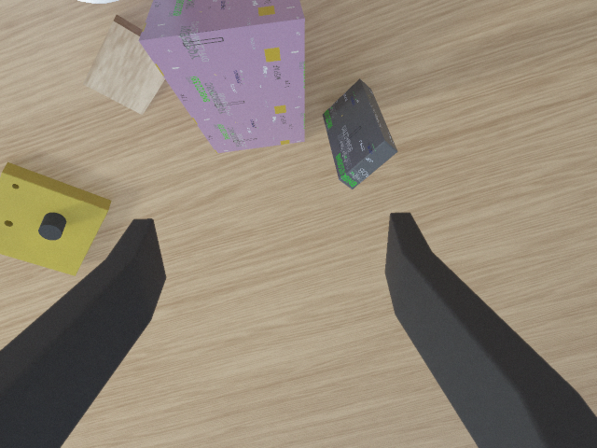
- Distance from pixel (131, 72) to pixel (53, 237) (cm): 16.5
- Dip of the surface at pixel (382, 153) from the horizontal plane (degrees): 0
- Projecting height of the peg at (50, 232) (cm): 1.6
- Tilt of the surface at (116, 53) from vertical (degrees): 79
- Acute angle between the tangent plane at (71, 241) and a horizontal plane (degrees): 0
